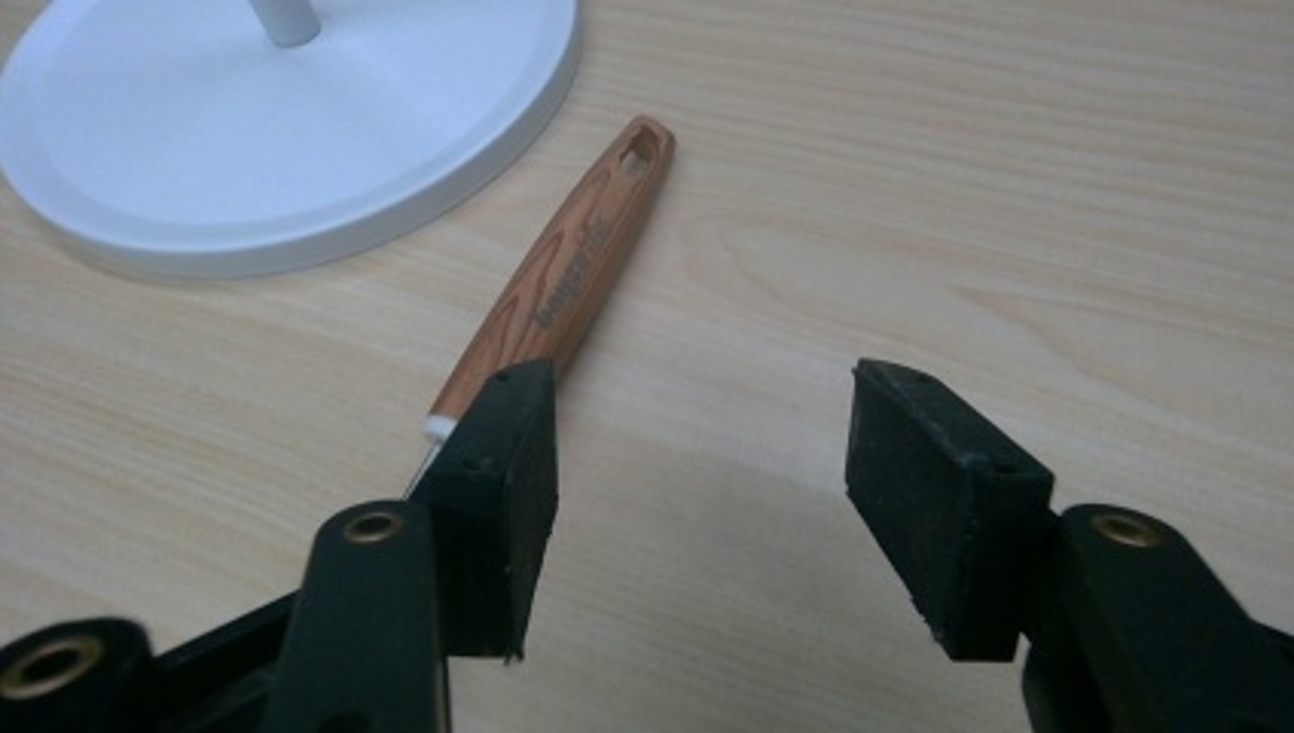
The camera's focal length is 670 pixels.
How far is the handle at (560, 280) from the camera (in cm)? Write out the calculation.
Physical size ≈ 2.3 cm
Edges: (527, 259), (599, 305)
Apparent size = √((599 − 527)² + (305 − 259)²) = 85 px
Depth = focal length × physical size ÷ apparent size = 670 × 2.3 ÷ 85 = 18.1 cm
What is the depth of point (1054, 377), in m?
0.17
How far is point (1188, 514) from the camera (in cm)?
15.6
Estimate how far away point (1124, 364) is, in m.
0.17
